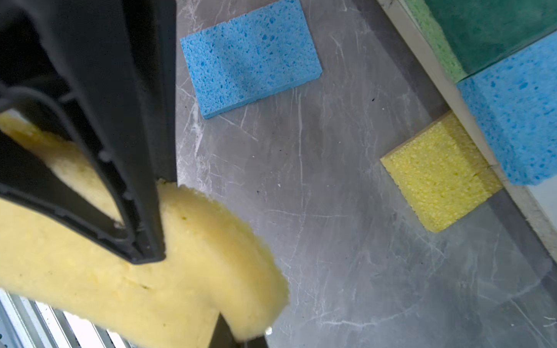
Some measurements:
how far away is the blue sponge at (250, 57) from the camera in this shot
In centimetres, please.
Answer: 24 cm
So how far is the surface at (378, 214) from the blue sponge at (250, 57) in centimetres?
Answer: 18 cm
How far is the surface at (473, 247) from where the picture was taken in centimetres?
Answer: 27 cm
Range to the surface at (336, 312) in centimetres?
Answer: 26 cm
Let me know whether the surface at (441, 335) is farther from the camera than 19 cm. Answer yes or no.
Answer: Yes
